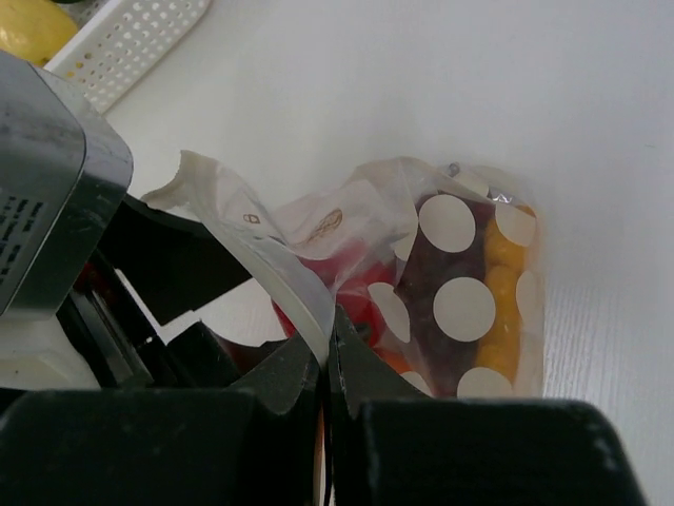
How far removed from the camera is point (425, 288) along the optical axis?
24.0 cm

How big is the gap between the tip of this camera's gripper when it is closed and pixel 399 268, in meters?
0.101

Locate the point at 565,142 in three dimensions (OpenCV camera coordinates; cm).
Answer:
(16.0, -8.0, 28.8)

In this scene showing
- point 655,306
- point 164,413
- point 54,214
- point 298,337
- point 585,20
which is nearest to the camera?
point 164,413

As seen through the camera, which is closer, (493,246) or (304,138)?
(493,246)

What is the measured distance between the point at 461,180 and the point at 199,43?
0.281 m

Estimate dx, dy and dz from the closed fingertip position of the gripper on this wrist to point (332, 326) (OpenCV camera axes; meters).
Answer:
(0.002, 0.000, -0.027)

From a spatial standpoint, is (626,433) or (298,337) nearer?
(298,337)

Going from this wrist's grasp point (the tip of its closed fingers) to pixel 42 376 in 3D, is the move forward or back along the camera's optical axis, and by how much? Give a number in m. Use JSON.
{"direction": "back", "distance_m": 0.033}

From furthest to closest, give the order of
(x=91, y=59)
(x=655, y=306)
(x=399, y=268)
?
(x=91, y=59) → (x=655, y=306) → (x=399, y=268)

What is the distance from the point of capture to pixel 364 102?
334 mm

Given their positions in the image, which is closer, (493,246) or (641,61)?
(493,246)

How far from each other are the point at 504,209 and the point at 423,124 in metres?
0.094

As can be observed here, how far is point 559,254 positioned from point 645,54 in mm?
149

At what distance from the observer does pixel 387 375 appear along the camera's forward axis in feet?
0.287

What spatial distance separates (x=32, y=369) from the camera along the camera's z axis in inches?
4.53

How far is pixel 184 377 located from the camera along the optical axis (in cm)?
14.6

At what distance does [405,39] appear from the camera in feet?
1.083

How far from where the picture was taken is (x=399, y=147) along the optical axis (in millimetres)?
321

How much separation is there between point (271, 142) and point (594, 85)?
24.8cm

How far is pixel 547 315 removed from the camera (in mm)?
279

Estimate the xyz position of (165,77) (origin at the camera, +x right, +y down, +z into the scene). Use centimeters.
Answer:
(-16.5, -17.3, 39.5)

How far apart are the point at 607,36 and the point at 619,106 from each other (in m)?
0.053

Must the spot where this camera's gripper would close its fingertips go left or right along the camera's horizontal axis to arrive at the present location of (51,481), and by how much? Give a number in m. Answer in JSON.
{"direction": "left", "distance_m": 0.017}

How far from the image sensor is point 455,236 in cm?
24.9

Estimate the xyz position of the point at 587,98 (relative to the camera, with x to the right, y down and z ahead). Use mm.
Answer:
(176, -111, 287)

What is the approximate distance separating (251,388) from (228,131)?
332 mm
